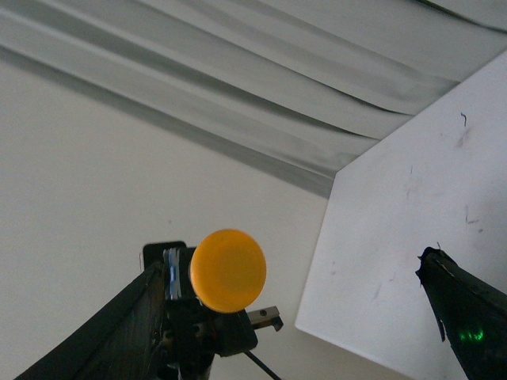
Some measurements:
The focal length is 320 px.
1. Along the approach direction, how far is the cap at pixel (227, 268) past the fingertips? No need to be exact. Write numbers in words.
Three centimetres.
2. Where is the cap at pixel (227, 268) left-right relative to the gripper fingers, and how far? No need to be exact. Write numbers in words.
Left: two centimetres.
